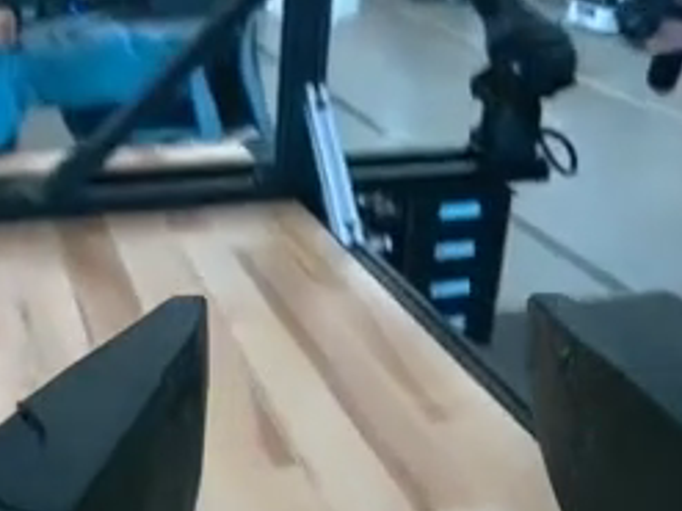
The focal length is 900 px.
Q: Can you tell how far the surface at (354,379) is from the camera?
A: 57.0 centimeters
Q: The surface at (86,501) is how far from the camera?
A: 6.2 centimeters
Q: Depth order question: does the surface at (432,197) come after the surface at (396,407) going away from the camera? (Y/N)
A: Y
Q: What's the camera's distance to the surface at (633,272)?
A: 256.8 centimeters
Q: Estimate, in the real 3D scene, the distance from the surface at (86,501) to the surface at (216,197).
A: 76.6 centimeters
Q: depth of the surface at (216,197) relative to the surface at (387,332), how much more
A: 19.2 centimeters
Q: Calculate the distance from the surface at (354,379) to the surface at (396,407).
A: 3.7 centimeters
